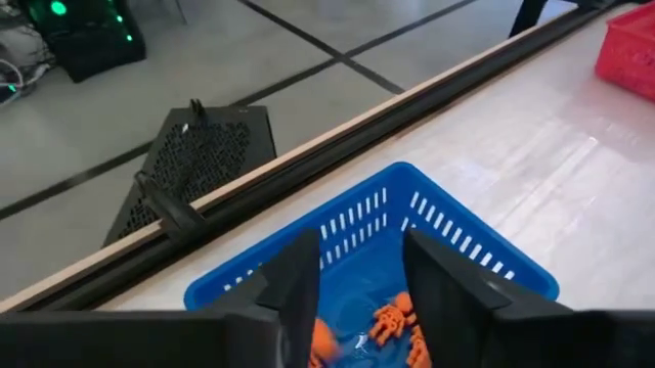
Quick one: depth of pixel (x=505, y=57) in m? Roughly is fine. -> Around 0.43 meters.
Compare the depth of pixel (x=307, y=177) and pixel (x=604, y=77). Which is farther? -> Pixel (x=604, y=77).
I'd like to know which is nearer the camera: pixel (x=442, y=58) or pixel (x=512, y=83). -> Pixel (x=512, y=83).
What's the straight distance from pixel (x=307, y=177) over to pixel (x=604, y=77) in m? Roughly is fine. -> Around 0.40 meters.
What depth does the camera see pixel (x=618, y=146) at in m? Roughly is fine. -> Around 0.32 meters.
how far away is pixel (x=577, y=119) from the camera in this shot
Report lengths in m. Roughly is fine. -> Around 0.35 meters.
